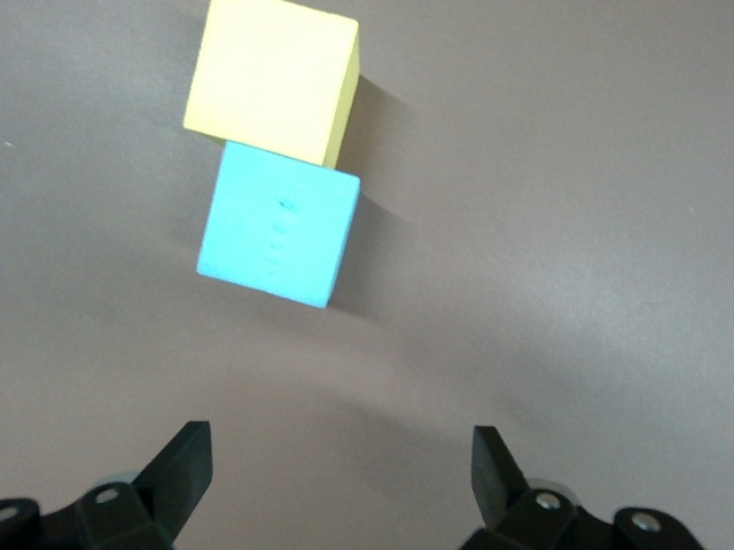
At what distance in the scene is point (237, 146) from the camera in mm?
187

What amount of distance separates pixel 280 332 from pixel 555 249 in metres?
0.167

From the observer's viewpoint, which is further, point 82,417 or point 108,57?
point 82,417

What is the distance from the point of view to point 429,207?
0.253 meters

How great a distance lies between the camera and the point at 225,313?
0.258m

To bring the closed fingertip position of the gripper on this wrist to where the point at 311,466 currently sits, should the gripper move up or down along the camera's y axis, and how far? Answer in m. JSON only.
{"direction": "down", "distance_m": 0.052}

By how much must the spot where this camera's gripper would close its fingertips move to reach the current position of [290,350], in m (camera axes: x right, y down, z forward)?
(-0.037, -0.021, 0.097)

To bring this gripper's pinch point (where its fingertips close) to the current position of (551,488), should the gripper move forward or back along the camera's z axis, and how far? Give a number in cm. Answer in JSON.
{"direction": "back", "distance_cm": 5.6}

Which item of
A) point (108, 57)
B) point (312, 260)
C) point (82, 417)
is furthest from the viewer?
point (82, 417)

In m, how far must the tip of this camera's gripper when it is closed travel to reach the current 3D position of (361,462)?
0.118

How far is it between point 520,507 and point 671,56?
0.263m

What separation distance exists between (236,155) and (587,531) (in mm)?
176

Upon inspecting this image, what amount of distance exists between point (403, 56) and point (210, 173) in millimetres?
125

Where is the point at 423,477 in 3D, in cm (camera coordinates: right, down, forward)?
(3.3, 12.2, 27.3)

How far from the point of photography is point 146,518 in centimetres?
9.1

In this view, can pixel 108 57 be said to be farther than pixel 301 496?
No

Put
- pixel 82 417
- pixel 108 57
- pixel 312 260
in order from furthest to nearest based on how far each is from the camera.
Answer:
1. pixel 82 417
2. pixel 108 57
3. pixel 312 260

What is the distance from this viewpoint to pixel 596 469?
0.275m

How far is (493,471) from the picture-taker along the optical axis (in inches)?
4.88

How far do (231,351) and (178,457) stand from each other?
0.455 ft

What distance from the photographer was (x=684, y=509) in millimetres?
280

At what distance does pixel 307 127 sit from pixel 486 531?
0.157 meters

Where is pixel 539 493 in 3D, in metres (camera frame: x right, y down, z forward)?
(0.041, 0.052, 0.108)

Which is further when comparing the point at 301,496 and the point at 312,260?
the point at 301,496

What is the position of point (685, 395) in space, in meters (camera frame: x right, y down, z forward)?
(0.193, 0.071, 0.270)

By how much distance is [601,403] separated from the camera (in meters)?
0.270

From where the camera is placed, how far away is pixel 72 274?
0.829ft
